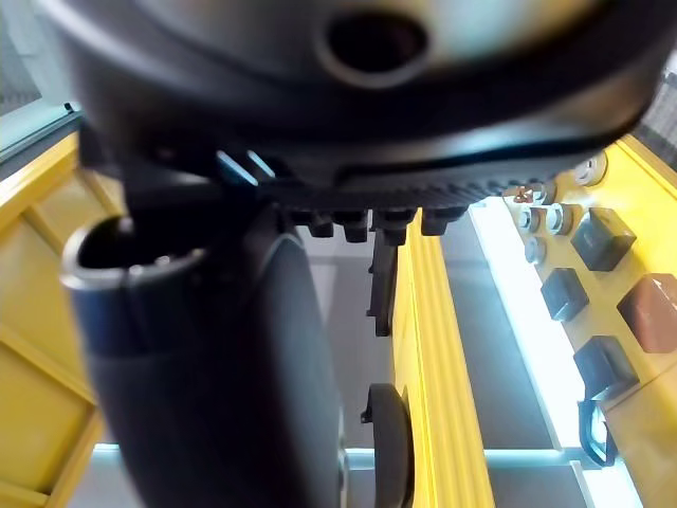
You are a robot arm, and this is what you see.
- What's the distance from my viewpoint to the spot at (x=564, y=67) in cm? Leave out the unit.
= 4.8
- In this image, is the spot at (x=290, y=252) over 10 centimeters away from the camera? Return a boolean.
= False
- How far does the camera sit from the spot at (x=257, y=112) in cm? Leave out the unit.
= 5.4
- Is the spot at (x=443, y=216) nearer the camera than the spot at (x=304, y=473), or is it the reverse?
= spot at (x=304, y=473)
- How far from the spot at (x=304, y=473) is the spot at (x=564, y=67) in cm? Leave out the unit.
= 8.5
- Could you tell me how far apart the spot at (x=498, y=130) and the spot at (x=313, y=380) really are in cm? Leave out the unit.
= 5.9
